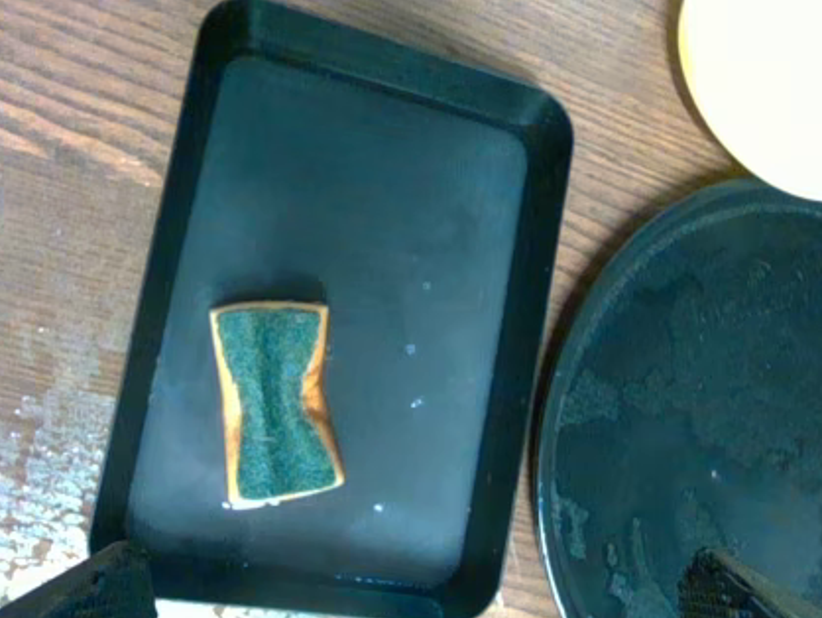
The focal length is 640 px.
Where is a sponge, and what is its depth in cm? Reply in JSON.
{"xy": [284, 467], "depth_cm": 29.4}
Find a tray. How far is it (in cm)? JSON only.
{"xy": [370, 164], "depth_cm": 33.7}
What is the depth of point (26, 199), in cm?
29.7
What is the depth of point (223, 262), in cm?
31.7
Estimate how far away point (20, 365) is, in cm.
29.4
